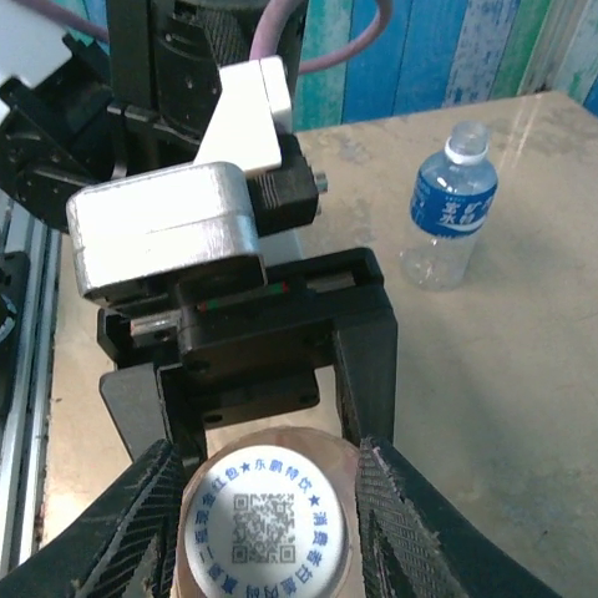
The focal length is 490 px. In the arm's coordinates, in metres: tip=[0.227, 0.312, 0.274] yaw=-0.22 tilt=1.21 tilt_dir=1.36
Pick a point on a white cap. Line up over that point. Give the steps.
White cap: at (263, 542)
Going straight down, the gripper lands at: (268, 462)
Gap right in the picture ≈ -0.001 m
Gap up in the picture ≈ -0.016 m
Picture right, in the arm's axes = (cos(yaw), sin(yaw)) = (cos(-0.22), sin(-0.22)) = (0.976, -0.218)
Picture up, in the arm's axes = (-sin(yaw), cos(yaw)) = (0.218, 0.976)
Move = gap right × picture right + gap up × picture up = -0.001 × (0.976, -0.218) + (-0.016) × (0.218, 0.976) = (-0.004, -0.015) m
Target = tip + move = (0.227, 0.312) + (-0.004, -0.015) = (0.223, 0.297) m
Length of the move = √((-0.004)² + (-0.015)²) = 0.016 m
Lined up before moving (within 0.02 m)? 0.016 < 0.02, so yes
